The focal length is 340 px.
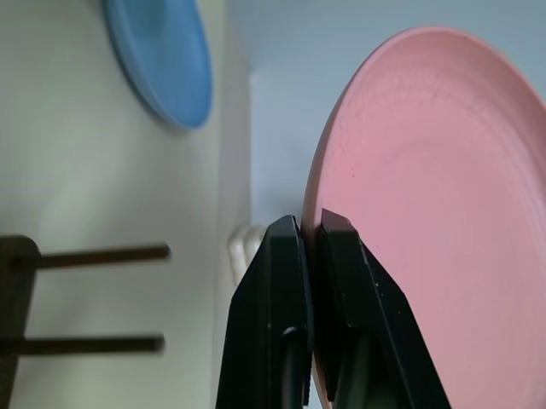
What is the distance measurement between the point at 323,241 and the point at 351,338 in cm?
2.3

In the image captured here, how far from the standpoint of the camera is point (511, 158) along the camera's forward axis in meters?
0.18

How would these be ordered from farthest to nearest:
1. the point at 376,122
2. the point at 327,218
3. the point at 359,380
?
the point at 376,122 → the point at 327,218 → the point at 359,380

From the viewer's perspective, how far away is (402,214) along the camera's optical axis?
142mm

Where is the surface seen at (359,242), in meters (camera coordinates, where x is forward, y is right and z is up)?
(0.076, 0.021, -0.009)

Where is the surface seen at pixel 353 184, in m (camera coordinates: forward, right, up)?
(0.128, 0.032, 0.007)

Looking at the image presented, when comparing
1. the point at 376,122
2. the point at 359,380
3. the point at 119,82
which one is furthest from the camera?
the point at 119,82

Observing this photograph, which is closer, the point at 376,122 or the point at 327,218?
the point at 327,218

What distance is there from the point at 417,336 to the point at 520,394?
14.3cm

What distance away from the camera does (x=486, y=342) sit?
0.15 meters

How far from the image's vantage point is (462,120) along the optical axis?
0.17 m

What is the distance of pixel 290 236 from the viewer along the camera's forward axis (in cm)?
7.8

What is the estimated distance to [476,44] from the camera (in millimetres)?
153

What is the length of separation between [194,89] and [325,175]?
37.1 cm

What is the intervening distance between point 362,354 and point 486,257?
140mm

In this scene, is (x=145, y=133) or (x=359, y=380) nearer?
(x=359, y=380)

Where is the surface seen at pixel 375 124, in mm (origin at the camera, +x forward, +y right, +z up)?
(137, 44, 32)

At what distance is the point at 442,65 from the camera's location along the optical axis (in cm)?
15.3

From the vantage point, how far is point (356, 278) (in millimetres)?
68

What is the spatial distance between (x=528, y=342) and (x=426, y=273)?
3.03 inches

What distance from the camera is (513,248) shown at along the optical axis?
17.7 centimetres

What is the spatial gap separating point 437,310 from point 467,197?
6.3cm

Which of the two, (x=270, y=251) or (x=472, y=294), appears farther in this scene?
(x=472, y=294)
